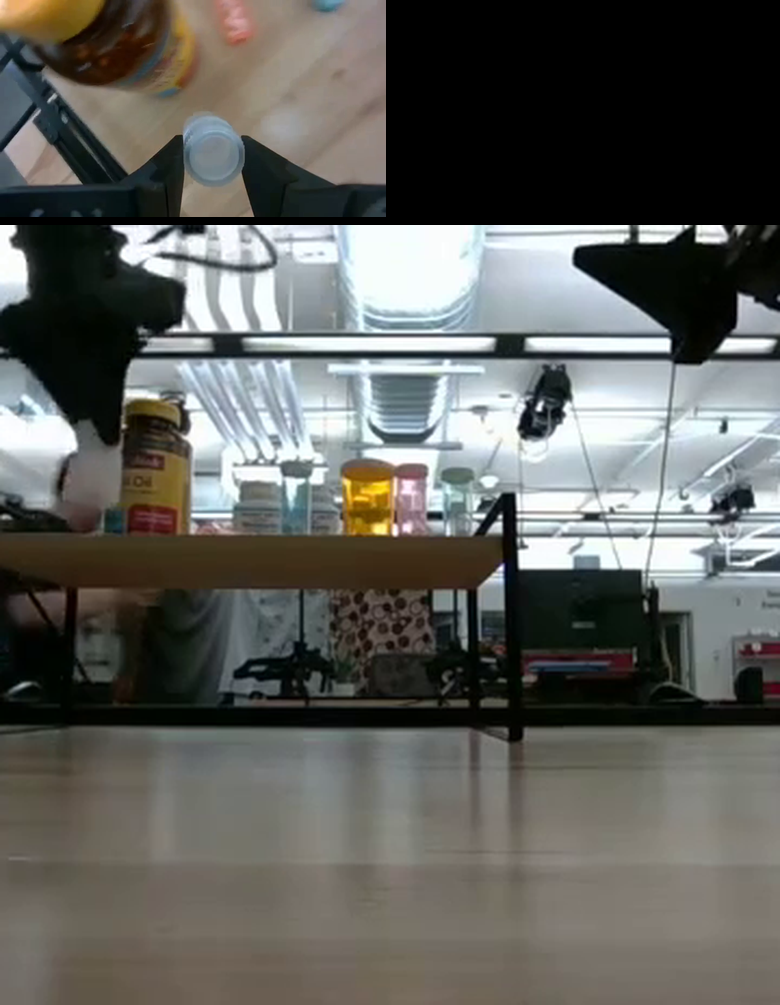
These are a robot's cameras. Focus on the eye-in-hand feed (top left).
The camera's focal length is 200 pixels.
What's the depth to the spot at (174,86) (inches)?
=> 6.9 in
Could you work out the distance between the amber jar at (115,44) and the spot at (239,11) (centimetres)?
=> 13.6 cm
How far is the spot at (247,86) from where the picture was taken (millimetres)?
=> 182 mm
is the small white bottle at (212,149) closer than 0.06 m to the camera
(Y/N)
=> N
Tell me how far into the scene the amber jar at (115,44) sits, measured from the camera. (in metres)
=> 0.090 m
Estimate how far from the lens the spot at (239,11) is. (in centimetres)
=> 18.1 cm
